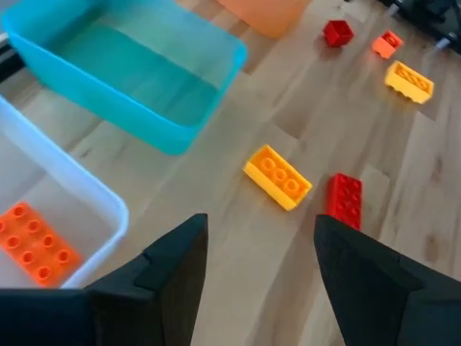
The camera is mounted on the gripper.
Scanning the photo from left to right, which object comes up first: the yellow block seen at (410, 83) or the yellow-orange block seen at (269, 169)?
=> The yellow-orange block.
To separate the yellow-orange block seen at (269, 169) from the orange-red block seen at (26, 236) by inserting the gripper between them, on which side of the orange-red block seen at (26, 236) does it enter in the image, right or left?
=> Right.
Is it true that the yellow block seen at (410, 83) is closer to the camera than the orange-red block seen at (26, 236)?
=> No.
If the yellow block seen at (410, 83) were slid right in the camera's view with the gripper held still, would the two get closer?
=> No.
